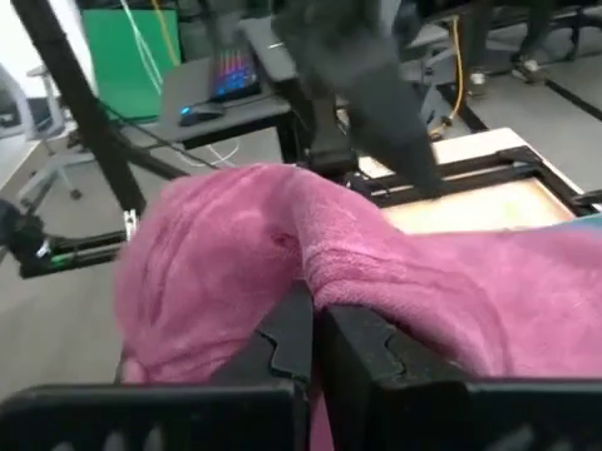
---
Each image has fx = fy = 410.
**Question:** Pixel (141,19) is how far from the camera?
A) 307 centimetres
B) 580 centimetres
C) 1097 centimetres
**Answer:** A)

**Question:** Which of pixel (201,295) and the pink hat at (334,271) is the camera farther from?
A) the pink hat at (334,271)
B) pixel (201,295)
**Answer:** B)

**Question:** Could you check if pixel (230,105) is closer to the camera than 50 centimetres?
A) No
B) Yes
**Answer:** A)

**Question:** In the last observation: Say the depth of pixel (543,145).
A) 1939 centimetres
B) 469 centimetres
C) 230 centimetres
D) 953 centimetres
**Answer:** C)

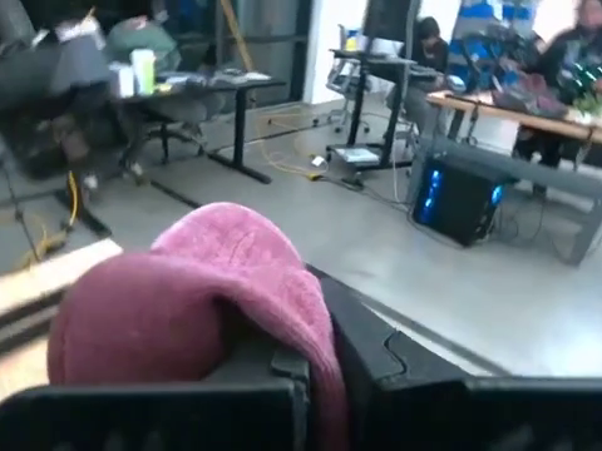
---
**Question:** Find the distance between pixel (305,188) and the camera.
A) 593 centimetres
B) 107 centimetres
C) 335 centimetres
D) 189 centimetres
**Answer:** C)

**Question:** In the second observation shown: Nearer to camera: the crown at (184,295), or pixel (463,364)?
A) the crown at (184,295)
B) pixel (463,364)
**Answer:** A)

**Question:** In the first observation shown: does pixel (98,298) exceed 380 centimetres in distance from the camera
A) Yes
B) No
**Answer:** B)

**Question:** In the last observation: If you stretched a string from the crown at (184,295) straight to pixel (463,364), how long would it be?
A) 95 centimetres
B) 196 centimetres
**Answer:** B)

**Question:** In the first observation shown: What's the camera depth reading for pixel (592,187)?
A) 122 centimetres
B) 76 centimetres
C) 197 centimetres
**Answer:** C)

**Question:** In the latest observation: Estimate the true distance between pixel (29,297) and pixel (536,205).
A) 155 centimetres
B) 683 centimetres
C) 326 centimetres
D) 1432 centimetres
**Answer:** C)

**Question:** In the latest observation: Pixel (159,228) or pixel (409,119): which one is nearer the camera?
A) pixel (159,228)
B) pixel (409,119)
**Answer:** A)

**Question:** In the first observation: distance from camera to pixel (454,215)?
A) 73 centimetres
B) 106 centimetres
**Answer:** A)

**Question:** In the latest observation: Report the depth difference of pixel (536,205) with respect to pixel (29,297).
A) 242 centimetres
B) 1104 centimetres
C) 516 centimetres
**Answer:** A)

